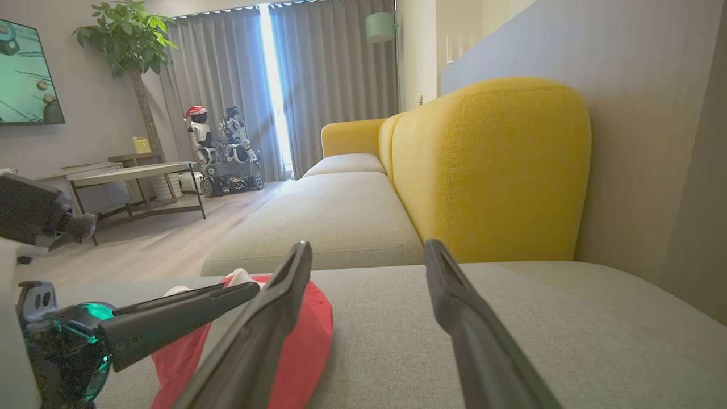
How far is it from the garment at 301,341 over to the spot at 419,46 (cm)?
~242.8 centimeters

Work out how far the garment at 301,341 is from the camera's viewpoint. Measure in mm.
~236 millimeters

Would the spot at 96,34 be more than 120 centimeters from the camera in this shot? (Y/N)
Y

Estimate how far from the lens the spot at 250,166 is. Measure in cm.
~339.3 centimeters

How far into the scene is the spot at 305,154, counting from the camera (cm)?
~377.9 centimeters

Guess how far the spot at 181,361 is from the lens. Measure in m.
~0.208 meters

